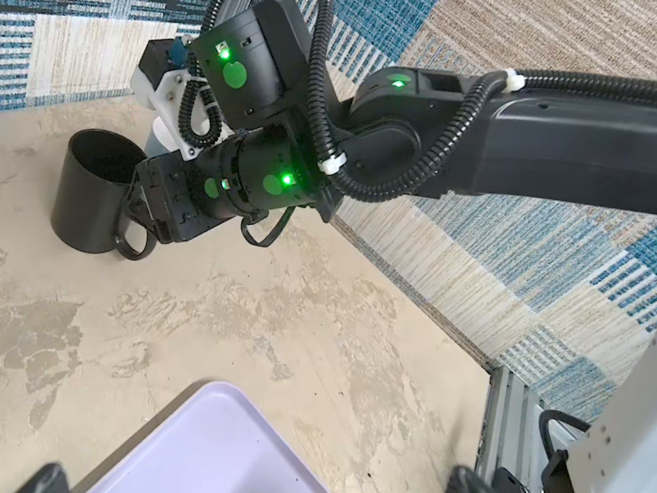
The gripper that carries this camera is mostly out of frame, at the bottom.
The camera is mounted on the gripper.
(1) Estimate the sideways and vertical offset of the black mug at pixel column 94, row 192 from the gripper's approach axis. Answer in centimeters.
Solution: 15.9 left; 6.0 down
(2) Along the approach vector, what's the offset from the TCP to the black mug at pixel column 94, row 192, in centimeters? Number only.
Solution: 32.6
